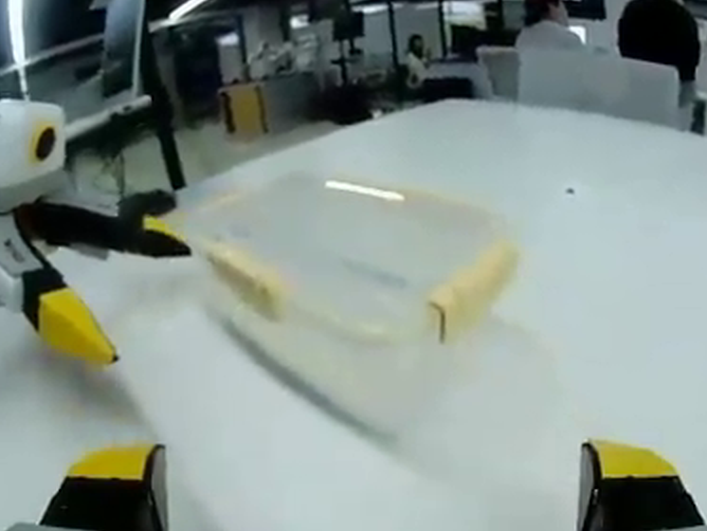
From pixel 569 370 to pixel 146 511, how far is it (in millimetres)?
202

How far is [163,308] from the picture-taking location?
29.4 cm

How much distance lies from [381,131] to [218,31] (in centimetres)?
525.9

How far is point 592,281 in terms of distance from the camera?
0.830ft

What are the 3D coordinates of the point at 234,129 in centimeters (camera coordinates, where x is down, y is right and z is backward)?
(-176.7, -157.4, -489.8)

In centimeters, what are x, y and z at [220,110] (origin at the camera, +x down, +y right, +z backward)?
(-212.6, -184.9, -506.3)

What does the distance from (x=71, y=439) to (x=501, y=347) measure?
26.1 cm

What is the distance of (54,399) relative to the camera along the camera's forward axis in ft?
0.685

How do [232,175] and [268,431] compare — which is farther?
[232,175]

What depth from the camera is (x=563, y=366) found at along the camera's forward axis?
0.193m

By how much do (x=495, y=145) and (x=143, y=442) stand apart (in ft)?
1.974

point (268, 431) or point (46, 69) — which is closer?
point (268, 431)

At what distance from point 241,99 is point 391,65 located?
77.29 inches

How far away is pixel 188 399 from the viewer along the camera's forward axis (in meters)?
0.208

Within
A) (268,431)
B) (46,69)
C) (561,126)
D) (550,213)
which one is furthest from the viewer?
(46,69)

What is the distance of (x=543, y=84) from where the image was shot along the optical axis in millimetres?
931

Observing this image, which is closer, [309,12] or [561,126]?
[561,126]

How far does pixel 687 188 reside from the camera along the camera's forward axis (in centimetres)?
37.8

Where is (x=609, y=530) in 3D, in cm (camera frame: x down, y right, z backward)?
(5.9, 5.6, -6.1)

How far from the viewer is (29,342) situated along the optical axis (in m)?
0.267

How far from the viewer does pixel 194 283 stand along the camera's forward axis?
32.4cm

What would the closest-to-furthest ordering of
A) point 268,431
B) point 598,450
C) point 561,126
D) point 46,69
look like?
point 598,450 < point 268,431 < point 561,126 < point 46,69

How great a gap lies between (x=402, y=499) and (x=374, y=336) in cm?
7.3
